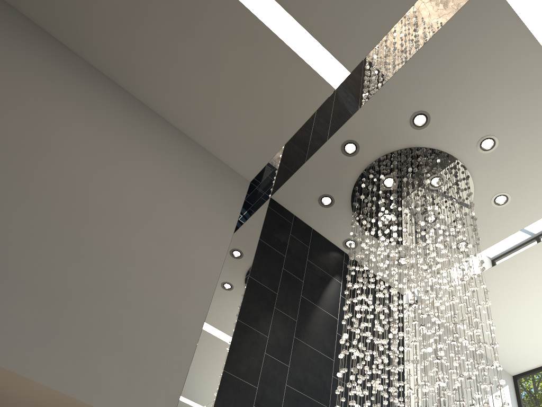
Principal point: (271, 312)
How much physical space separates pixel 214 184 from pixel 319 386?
238 cm

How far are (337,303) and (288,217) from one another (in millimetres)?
1180

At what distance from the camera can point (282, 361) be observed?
4.38m

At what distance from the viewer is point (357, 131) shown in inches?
180

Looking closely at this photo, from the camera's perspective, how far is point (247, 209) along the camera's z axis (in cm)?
503

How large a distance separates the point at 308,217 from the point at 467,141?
1876 mm

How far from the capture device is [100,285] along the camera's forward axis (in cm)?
353

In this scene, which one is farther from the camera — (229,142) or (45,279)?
(229,142)

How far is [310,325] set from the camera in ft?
15.9

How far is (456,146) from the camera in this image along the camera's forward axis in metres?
4.52

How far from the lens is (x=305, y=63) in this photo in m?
4.16

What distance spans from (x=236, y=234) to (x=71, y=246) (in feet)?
5.67

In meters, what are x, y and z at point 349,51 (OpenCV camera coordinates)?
(0.69, -2.30, 4.02)

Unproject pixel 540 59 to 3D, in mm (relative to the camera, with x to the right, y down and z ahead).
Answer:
(2251, -2123, 3817)

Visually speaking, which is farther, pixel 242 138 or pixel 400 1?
pixel 242 138

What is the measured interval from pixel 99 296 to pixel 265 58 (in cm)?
263

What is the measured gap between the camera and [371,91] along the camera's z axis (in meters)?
4.25

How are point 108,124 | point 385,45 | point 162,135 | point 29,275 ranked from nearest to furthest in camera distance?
point 29,275
point 385,45
point 108,124
point 162,135

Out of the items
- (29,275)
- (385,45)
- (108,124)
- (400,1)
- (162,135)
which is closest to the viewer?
(29,275)

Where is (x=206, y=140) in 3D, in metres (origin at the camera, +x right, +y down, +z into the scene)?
(-0.70, -1.87, 4.94)

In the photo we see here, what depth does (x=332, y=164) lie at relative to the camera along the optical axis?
193 inches

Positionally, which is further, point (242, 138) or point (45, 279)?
point (242, 138)

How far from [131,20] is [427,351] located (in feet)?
12.8
